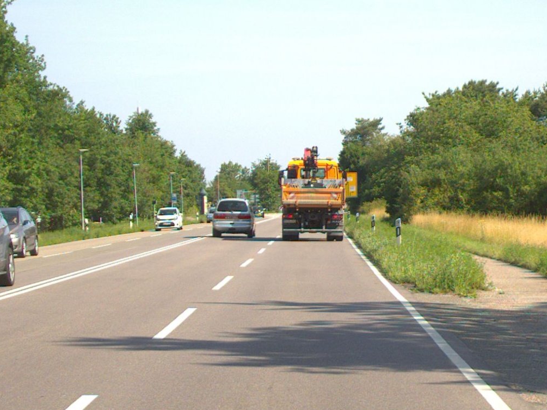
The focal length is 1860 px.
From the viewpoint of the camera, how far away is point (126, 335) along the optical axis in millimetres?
20832

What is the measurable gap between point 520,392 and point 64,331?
773 cm

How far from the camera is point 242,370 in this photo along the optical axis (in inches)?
667

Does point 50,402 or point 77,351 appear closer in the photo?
point 50,402

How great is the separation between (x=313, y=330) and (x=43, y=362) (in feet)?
17.0

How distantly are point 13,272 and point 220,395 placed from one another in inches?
694

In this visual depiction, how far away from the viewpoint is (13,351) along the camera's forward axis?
1875 cm

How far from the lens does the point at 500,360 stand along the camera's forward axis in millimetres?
18221

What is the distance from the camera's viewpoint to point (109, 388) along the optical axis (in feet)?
49.7

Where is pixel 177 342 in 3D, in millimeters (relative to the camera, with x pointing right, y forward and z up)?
(-1026, 19962, -1460)

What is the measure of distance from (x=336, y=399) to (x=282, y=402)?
0.44 meters

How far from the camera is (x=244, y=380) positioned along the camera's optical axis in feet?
52.2

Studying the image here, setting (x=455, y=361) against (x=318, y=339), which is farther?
(x=318, y=339)

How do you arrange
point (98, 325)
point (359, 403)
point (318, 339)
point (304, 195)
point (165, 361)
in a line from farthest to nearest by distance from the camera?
point (304, 195) → point (98, 325) → point (318, 339) → point (165, 361) → point (359, 403)

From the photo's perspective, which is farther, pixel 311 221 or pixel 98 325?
pixel 311 221

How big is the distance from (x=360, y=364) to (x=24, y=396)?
13.0ft

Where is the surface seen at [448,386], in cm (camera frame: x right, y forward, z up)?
(145, 1543, -150)

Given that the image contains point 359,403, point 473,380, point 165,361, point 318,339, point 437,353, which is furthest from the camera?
point 318,339

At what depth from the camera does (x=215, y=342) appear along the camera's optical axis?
2011 cm

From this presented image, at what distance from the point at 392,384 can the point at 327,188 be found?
5778 cm

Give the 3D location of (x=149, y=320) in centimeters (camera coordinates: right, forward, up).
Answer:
(-158, 2387, -147)

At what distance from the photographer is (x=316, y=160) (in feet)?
259

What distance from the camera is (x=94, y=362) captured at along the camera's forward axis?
1758cm
